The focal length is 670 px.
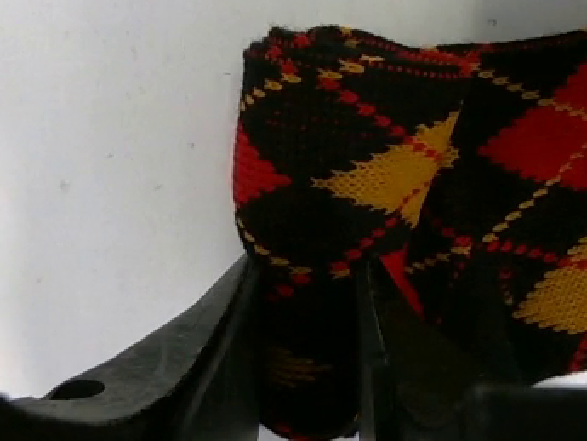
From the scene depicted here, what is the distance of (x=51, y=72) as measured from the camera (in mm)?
147

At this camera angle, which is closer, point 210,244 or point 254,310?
point 254,310

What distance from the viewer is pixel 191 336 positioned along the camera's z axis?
3.85 inches

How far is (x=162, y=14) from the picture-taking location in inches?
5.56

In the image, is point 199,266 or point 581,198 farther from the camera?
point 199,266

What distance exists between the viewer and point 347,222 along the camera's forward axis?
0.430 ft

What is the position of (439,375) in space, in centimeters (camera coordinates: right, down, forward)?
(1.8, 1.9, 8.1)

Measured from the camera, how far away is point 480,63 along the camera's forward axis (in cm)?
13.5

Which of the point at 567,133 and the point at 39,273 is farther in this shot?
the point at 39,273

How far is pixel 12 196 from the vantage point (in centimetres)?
15.8

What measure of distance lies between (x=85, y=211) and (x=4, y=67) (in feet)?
0.119

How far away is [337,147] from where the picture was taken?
0.125 m

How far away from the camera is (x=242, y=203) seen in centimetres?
13.5

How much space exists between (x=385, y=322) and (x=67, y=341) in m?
0.100

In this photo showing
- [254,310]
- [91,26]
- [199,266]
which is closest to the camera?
[254,310]

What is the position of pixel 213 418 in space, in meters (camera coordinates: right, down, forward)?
(-0.010, 0.025, 0.086)

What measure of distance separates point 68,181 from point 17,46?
0.103ft

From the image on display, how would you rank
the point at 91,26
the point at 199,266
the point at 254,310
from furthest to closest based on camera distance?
the point at 199,266, the point at 91,26, the point at 254,310

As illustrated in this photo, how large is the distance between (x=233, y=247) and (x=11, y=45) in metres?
0.066

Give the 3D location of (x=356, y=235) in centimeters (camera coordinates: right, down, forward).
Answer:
(1.3, 0.3, 13.2)

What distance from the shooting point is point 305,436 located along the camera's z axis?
0.482 feet

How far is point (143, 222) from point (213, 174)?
2.0 cm

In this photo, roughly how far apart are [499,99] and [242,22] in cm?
5.7
